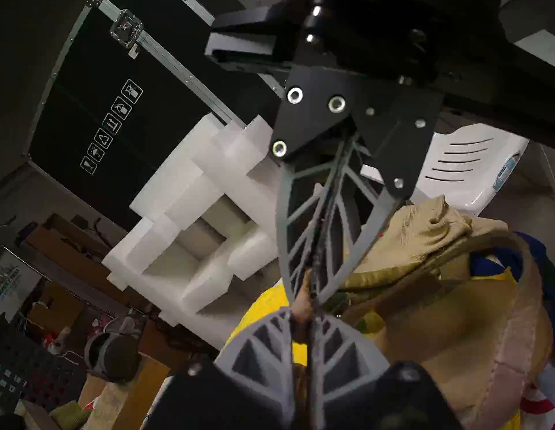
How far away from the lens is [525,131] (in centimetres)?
7.8

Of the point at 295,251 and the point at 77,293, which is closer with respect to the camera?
the point at 295,251

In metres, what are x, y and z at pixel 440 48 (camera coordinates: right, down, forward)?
(0.047, -0.049, 0.074)

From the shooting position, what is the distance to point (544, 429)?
0.094m

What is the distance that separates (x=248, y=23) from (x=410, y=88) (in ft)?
0.221

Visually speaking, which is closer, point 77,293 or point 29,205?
point 77,293

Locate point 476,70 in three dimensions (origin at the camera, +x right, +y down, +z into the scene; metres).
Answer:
(0.060, -0.045, 0.076)

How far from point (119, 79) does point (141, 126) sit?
19.2 centimetres

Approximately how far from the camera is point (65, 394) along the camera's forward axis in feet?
1.643

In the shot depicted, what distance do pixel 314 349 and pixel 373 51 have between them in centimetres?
9.5

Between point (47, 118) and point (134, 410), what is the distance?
1.355 m

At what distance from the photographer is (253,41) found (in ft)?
0.363

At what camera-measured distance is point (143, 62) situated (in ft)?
3.212

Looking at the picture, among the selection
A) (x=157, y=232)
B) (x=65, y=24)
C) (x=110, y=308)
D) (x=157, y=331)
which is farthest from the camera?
(x=65, y=24)

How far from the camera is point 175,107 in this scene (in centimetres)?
106.7

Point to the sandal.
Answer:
[466,313]

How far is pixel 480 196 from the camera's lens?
0.750 m

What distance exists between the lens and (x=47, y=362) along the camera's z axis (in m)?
0.512
